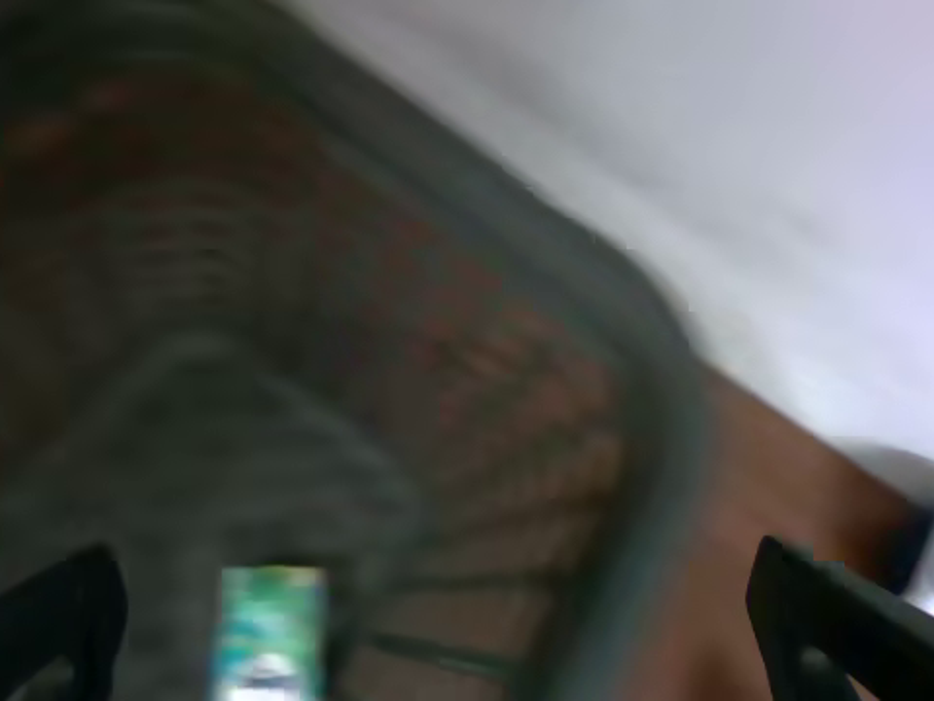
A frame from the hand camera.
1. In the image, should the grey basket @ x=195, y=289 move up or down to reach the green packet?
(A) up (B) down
B
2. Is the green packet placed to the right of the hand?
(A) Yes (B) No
B
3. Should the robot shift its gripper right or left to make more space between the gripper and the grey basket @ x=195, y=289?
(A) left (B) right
B
